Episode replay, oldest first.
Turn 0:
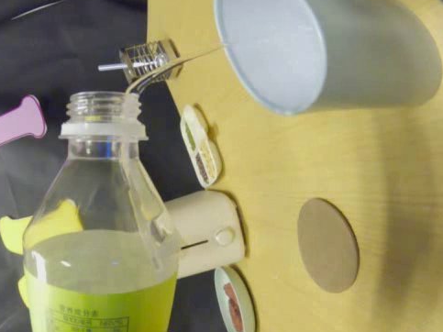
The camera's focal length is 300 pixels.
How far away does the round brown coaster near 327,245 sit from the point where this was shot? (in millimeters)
293 mm
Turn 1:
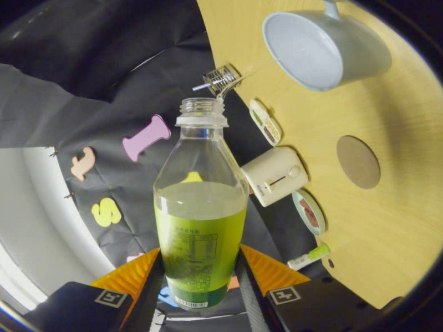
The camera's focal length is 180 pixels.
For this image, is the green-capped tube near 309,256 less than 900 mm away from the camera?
Yes
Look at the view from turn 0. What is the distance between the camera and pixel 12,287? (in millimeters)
674 mm
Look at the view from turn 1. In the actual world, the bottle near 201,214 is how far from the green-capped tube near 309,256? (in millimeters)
648 mm
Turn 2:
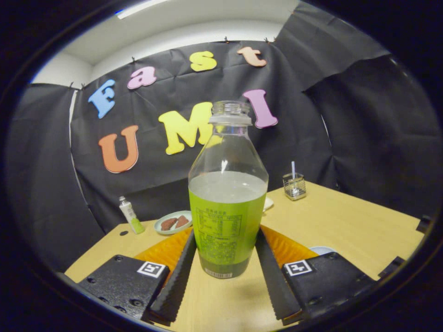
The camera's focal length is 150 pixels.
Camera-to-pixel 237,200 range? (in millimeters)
83 mm
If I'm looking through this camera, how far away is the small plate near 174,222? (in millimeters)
559 mm
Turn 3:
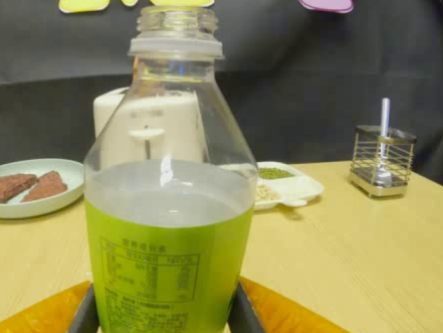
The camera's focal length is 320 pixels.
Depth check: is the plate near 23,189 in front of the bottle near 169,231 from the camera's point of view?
No
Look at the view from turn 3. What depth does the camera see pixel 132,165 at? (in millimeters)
87 mm
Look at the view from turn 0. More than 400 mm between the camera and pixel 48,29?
Yes
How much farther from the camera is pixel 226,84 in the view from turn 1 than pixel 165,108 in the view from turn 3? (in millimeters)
413 mm
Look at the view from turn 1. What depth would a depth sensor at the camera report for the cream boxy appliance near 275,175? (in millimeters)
445 mm
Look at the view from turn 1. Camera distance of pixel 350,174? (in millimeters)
269 mm
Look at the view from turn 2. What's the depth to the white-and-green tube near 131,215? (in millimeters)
506 mm
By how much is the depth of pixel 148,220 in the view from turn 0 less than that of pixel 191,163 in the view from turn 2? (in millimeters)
722 mm
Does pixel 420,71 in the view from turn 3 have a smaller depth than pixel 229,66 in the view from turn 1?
No
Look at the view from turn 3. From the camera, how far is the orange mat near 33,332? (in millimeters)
82 mm
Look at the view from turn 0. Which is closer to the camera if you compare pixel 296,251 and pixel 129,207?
Pixel 129,207
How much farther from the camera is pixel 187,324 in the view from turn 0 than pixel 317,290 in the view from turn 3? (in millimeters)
520 mm
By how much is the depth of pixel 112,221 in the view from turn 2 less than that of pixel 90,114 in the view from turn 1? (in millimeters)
153 mm
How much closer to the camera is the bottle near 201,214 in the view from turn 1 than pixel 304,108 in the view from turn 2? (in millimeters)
764 mm
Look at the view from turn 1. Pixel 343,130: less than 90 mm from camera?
No
